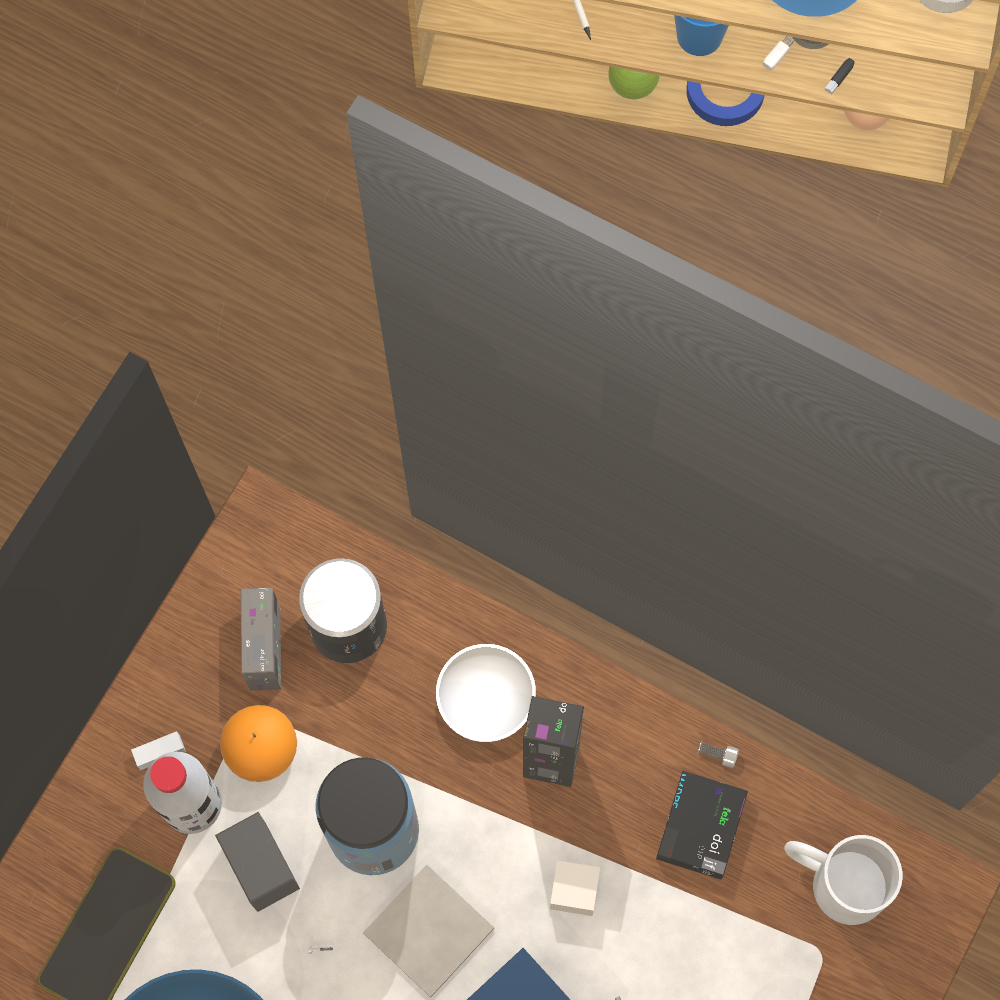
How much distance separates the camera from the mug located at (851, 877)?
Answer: roughly 210 cm
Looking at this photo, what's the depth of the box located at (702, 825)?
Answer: roughly 210 cm
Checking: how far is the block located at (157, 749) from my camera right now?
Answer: roughly 213 cm
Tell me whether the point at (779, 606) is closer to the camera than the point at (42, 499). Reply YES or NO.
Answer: NO
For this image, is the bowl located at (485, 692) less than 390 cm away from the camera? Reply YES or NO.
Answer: YES
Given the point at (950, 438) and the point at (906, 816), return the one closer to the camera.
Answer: the point at (950, 438)
